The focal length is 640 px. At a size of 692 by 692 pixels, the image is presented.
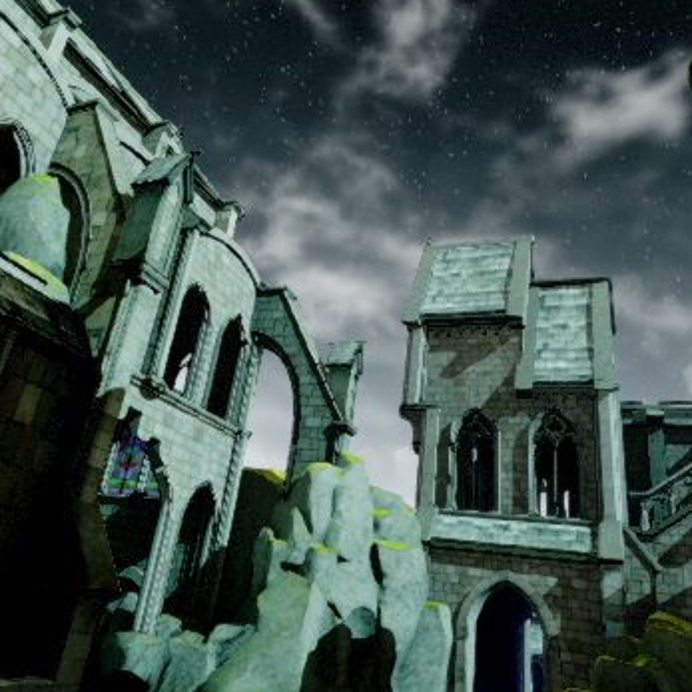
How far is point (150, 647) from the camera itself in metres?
20.0

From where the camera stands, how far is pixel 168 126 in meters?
26.0

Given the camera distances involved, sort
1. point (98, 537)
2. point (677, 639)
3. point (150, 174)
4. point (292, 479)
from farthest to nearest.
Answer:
1. point (292, 479)
2. point (677, 639)
3. point (150, 174)
4. point (98, 537)

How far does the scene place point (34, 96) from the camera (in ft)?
55.6

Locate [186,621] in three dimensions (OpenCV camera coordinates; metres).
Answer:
(-5.56, 9.37, 22.58)

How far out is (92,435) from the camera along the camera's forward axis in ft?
42.3

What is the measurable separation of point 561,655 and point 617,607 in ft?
8.22

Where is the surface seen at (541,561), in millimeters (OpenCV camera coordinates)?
(7018, 7690, 24203)

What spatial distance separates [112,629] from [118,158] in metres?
15.7

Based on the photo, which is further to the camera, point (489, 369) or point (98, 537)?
point (489, 369)

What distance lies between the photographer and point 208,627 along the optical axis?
23.0 metres

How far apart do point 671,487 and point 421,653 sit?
36.5 feet

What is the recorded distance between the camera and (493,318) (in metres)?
29.0

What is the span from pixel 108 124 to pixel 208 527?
14.8 metres

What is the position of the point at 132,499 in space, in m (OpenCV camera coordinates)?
(-8.80, 6.18, 26.34)

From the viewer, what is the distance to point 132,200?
594 inches

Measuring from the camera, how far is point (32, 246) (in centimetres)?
1521

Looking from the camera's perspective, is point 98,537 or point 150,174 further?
point 150,174

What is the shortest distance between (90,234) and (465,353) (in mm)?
18352

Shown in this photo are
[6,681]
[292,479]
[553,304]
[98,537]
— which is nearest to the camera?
[6,681]

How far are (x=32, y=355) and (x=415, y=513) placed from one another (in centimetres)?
1822

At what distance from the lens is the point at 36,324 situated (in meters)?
12.6

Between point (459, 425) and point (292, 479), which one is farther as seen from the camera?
point (459, 425)
